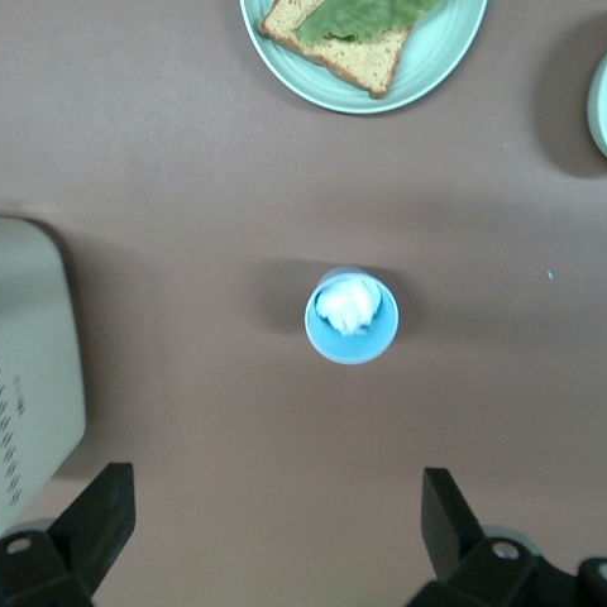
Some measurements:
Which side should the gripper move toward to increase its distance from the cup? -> Left
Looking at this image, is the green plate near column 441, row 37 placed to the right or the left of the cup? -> Right
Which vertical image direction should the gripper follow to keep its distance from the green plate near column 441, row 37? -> Down
